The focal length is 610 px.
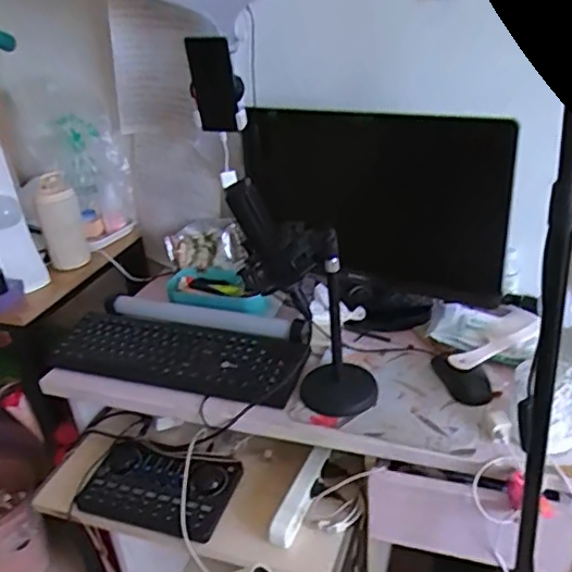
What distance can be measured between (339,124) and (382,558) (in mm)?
741

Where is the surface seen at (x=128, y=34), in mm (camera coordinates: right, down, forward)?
(-287, -461, 1120)

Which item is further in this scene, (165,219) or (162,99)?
(165,219)

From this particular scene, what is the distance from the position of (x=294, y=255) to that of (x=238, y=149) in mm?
390

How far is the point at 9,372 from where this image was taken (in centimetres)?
157.8

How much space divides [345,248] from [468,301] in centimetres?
23.7

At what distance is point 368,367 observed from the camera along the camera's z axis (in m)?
0.969

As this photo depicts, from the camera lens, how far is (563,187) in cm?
48.3

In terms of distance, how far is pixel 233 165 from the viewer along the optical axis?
1097 millimetres

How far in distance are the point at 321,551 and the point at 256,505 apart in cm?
16.5

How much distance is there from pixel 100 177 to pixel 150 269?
0.225m

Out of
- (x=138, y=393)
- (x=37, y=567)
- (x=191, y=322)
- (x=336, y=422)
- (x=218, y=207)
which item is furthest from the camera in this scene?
(x=37, y=567)

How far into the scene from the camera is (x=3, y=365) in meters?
1.581

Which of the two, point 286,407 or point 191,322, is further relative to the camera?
point 191,322

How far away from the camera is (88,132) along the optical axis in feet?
4.154

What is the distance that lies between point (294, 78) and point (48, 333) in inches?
34.26

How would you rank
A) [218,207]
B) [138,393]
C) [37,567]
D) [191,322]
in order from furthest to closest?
[37,567] → [218,207] → [191,322] → [138,393]

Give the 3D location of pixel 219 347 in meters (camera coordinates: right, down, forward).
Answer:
(-0.110, 0.101, 1.007)

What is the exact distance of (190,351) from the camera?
3.340ft

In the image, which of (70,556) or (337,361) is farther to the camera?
(70,556)

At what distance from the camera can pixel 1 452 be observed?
5.354ft

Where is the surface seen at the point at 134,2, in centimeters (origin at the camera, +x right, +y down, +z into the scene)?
(-26.7, -49.8, 107.6)

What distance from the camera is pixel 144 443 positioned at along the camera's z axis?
101.8 centimetres
